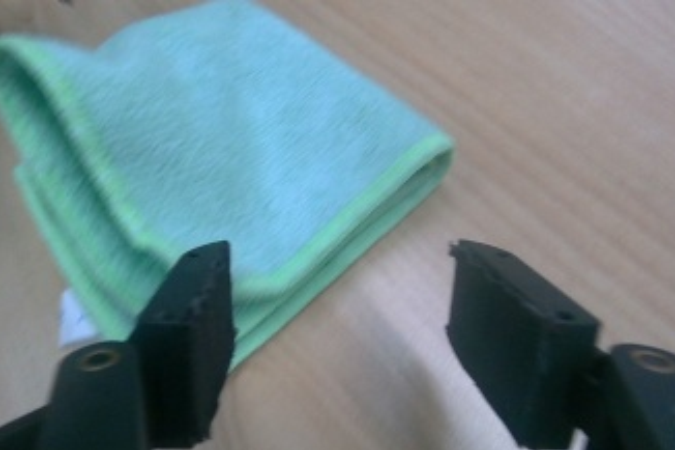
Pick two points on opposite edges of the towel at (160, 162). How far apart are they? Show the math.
Real size ≈ 12.5 cm
Opposite edges: (55, 258), (301, 36)
Size in the image = √((301 − 55)² + (258 − 36)²) = 331 px
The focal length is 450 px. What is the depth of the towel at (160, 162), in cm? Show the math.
Distance = focal length × real size ÷ size in the image = 450 × 12.5 ÷ 331 = 17.0 cm
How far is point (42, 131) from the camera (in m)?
0.15
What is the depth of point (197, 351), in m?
0.07
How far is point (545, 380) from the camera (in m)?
0.07
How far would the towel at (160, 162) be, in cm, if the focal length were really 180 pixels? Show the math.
Distance = focal length × real size ÷ size in the image = 180 × 12.5 ÷ 331 = 6.8 cm
